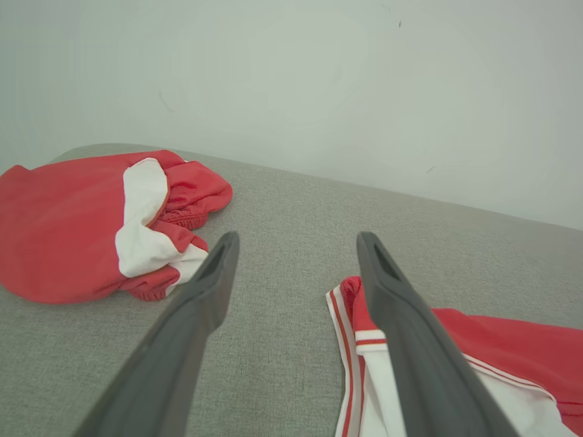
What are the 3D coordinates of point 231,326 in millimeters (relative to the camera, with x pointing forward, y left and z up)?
(222, 44, -81)

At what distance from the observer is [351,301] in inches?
9.04

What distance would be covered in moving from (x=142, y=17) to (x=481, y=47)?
585mm

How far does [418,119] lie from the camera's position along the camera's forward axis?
569 mm

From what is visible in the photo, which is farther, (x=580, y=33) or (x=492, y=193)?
(x=492, y=193)

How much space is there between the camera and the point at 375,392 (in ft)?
0.639

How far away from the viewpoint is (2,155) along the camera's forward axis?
60.6 centimetres

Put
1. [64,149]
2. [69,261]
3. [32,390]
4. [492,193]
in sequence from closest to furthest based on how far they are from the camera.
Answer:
1. [32,390]
2. [69,261]
3. [64,149]
4. [492,193]

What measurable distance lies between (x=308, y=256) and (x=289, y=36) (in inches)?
15.65

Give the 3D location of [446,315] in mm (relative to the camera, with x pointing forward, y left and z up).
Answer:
(250, -132, -83)

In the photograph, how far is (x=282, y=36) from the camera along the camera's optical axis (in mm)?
487

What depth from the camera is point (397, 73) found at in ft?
1.711

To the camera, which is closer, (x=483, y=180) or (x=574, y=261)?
(x=574, y=261)

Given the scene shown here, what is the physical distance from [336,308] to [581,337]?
0.819 feet

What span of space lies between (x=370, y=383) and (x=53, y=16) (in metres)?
0.692

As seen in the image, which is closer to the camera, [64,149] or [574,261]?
[574,261]

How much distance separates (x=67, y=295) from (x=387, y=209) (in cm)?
36.2

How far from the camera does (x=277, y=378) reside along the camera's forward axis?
0.665 feet

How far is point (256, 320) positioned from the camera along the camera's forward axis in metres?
0.230

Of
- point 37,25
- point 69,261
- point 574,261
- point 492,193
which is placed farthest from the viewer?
point 492,193

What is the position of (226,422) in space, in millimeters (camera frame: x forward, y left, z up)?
(180, 40, -124)

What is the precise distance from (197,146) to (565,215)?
887 millimetres

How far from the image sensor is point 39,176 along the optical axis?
29.0 centimetres
